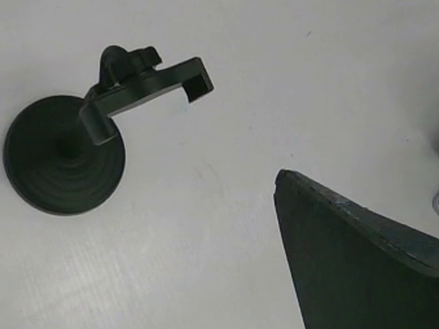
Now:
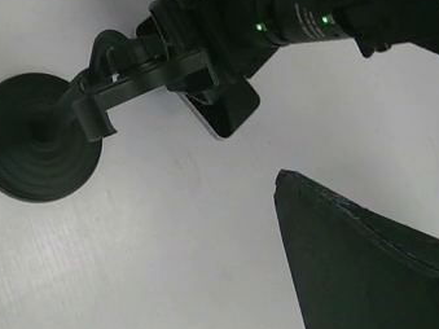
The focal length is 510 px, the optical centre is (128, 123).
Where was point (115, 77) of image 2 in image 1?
[117, 86]
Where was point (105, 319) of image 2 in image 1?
[132, 326]
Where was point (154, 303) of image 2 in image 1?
[180, 312]
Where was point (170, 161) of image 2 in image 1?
[192, 175]
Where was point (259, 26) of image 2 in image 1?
moved
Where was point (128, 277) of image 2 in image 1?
[154, 287]
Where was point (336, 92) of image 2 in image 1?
[360, 104]
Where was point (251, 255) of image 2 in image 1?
[278, 266]
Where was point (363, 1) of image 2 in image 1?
moved
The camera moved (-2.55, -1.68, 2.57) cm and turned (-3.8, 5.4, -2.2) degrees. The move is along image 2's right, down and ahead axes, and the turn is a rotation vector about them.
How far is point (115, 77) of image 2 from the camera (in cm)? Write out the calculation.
Same point in image 1: (117, 86)
Lens distortion: small
With the camera's turn undone = (117, 86) rotated by (3.8, -5.4, 2.2) degrees = (71, 50)
Disparity in x = 71 - 115 = -44 px
Pixels from centre = 71 - 128 = -57 px
Depth = (focal length × move right - pixels from centre × move ahead) / disparity = (510 × (-2.55) - (-57) × 2.57) / (-44) = (-1300.5 - (-146.49)) / (-44) = -1154.01 / (-44) = 26.2 cm
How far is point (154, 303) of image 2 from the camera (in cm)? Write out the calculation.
Same point in image 1: (180, 312)
Lens distortion: small
With the camera's turn undone = (180, 312) rotated by (3.8, -5.4, 2.2) degrees = (125, 275)
Disparity in x = 125 - 154 = -29 px
Pixels from centre = 125 - 128 = -3 px
Depth = (focal length × move right - pixels from centre × move ahead) / disparity = (510 × (-2.55) - (-3) × 2.57) / (-29) = (-1300.5 - (-7.71)) / (-29) = -1292.79 / (-29) = 44.6 cm
